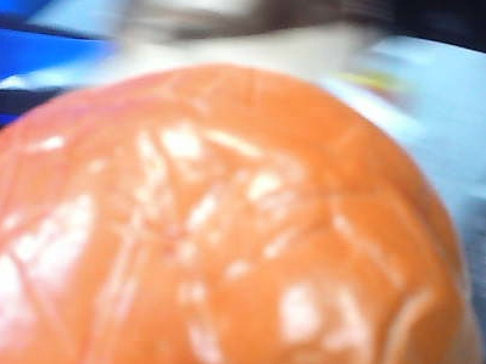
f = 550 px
(1) Roughly how far is the spot at pixel column 67, row 52 from the spot at pixel column 461, row 46 in the actual scene?
Solution: ~12.4 inches
(2) Is the spot at pixel column 382, row 27 nearer to the point the photo was taken from than the spot at pixel column 67, row 52?
Solution: no
(3) Give the range difference of the spot at pixel column 461, row 46 relative to the spot at pixel column 7, row 72.
Solution: It's 6.5 inches farther away.
(4) I want to know how far the spot at pixel column 1, row 101 is from the camera.
Solution: Maybe 9.4 inches.
(5) What's the spatial distance between the spot at pixel column 1, row 101 and the spot at pixel column 382, row 27?
Solution: Best guess: 12.8 inches.
